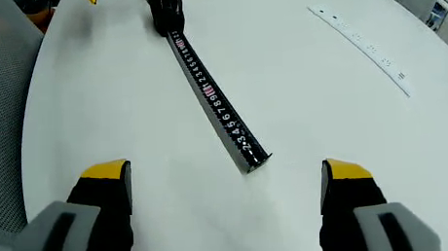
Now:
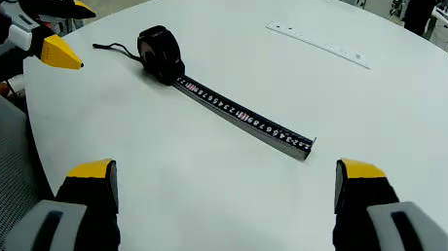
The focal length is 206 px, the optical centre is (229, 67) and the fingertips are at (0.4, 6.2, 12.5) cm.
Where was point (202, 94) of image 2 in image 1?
[184, 54]
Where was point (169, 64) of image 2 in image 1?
[169, 14]
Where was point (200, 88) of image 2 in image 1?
[186, 46]
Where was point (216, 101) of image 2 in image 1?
[193, 65]
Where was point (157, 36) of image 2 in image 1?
out of view
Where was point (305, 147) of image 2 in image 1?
[255, 159]
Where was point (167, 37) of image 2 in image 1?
out of view
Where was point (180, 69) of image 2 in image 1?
[179, 22]
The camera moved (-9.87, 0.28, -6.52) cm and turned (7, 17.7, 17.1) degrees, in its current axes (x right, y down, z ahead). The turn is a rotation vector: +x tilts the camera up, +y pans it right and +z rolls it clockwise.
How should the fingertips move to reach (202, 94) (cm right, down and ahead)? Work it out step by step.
Match in image 1: (184, 54)
Lens distortion: small
With the camera's turn undone = (184, 54) rotated by (-7, -17.7, -17.1) degrees = (112, 105)
Parallax in x = 112 - 202 = -90 px
Pixels from centre = 112 - 229 = -117 px
Depth = (focal length * move right - pixels from centre * move ahead) / parallax = (206 * (-9.87) - (-117) * (-6.52)) / (-90) = (-2033.22 - 762.84) / (-90) = -2796.06 / (-90) = 31.1 cm
Right of the camera ≈ -4.2 cm
Down from the camera ≈ 4.2 cm
From the fingertips = (right, down, depth) - fingertips = (-4.2, 4.2, 31.1) - (0.4, 6.2, 12.5) = (-4.6, -2.0, 18.6) cm
Between the fingers? no
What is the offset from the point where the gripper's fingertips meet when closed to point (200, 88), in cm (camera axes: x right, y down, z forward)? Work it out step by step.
Match in image 1: (186, 46)
Lens distortion: small
With the camera's turn undone = (186, 46) rotated by (-7, -17.7, -17.1) degrees = (112, 96)
Parallax in x = 112 - 200 = -88 px
Pixels from centre = 112 - 229 = -117 px
Depth = (focal length * move right - pixels from centre * move ahead) / parallax = (206 * (-9.87) - (-117) * (-6.52)) / (-88) = (-2033.22 - 762.84) / (-88) = -2796.06 / (-88) = 31.8 cm
Right of the camera = (x - centre x) * depth / focal length = (200 - 229) * 31.8 / 206 = -4.5 cm
Down from the camera = (y - centre y) * depth / focal length = (88 - 67) * 31.8 / 206 = 3.2 cm
From the fingertips = (right, down, depth) - fingertips = (-4.5, 3.2, 31.8) - (0.4, 6.2, 12.5) = (-4.9, -3.0, 19.3) cm
Between the fingers? no
